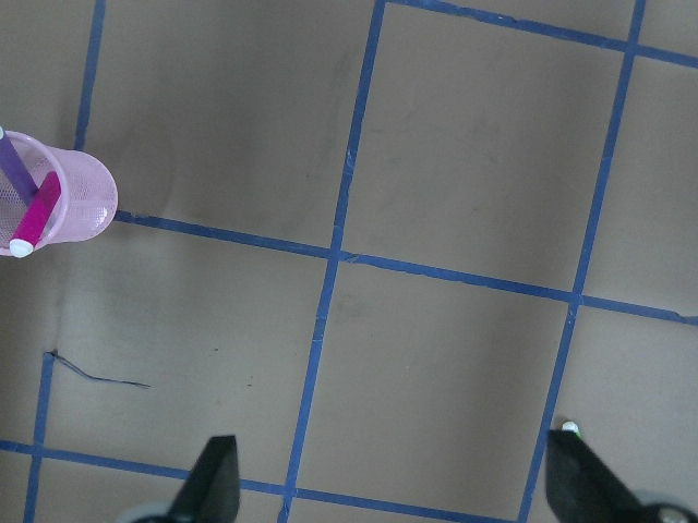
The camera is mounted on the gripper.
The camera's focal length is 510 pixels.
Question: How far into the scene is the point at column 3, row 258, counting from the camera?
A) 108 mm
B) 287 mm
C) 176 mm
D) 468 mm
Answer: D)

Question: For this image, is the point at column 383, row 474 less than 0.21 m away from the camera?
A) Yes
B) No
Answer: B)

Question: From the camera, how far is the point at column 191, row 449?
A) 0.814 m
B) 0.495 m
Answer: B)

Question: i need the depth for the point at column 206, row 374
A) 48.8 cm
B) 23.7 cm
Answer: A)

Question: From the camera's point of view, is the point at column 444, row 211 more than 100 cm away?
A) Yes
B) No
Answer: B)

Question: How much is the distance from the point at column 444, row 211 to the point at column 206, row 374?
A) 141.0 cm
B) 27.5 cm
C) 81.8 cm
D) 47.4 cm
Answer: B)

